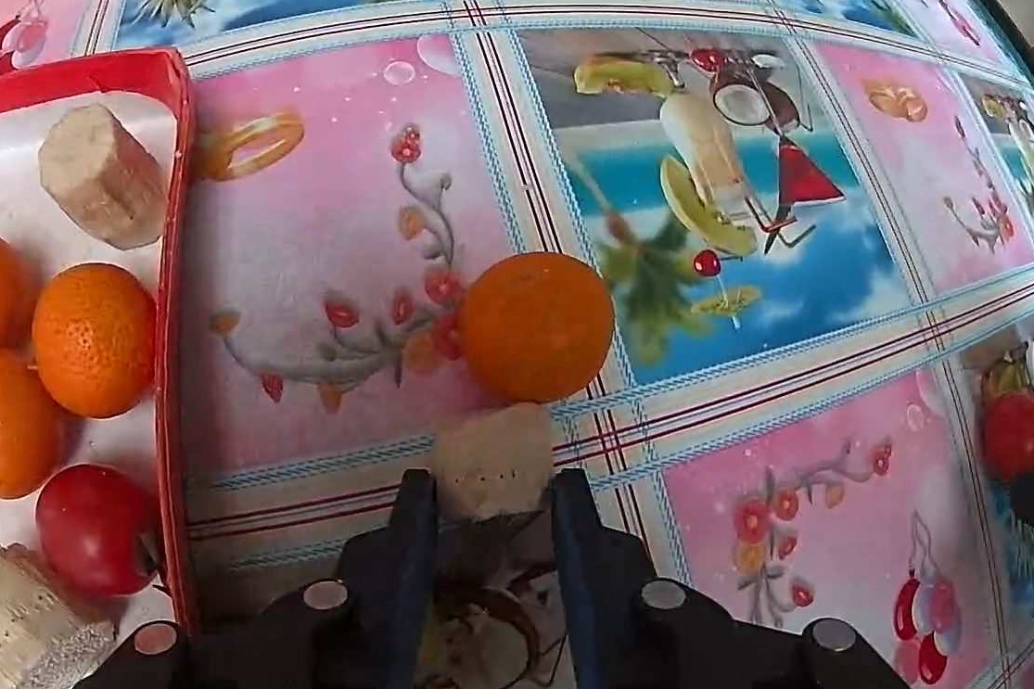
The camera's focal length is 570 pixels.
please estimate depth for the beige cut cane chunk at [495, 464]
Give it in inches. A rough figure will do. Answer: It's about 5 inches away.
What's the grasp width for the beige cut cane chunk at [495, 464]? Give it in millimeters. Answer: 26 millimeters
